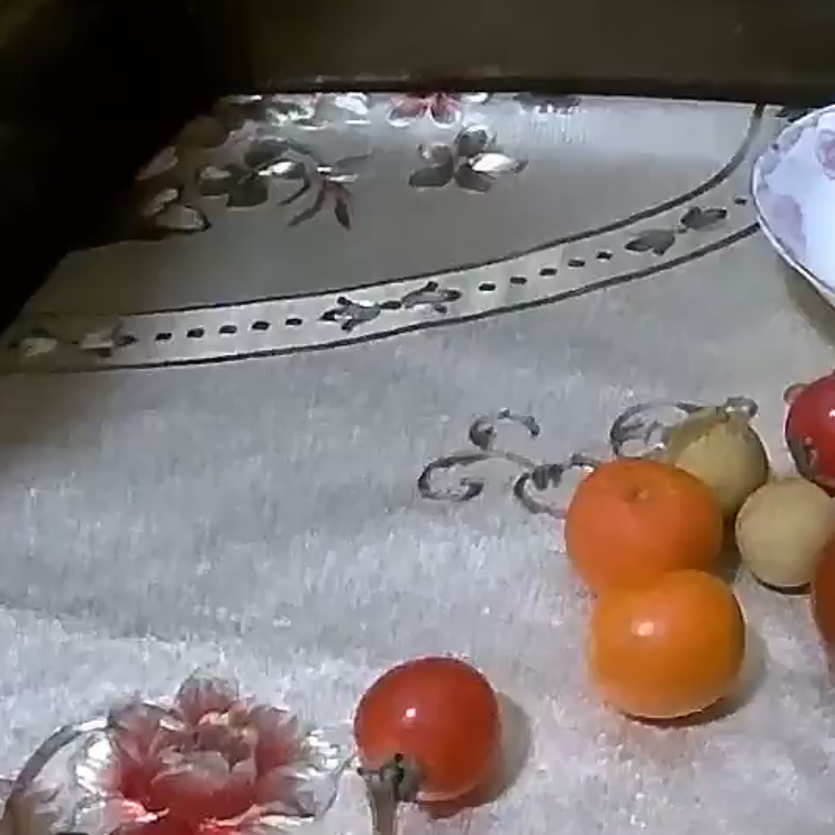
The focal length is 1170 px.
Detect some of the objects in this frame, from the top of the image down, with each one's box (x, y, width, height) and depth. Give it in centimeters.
1. green-brown round fruit: [665, 410, 104, 108]; 26.8 cm
2. small orange fruit: [564, 460, 160, 133]; 24.8 cm
3. small orange fruit: [588, 568, 158, 153]; 22.6 cm
4. dark red tomato: [355, 657, 145, 148]; 21.7 cm

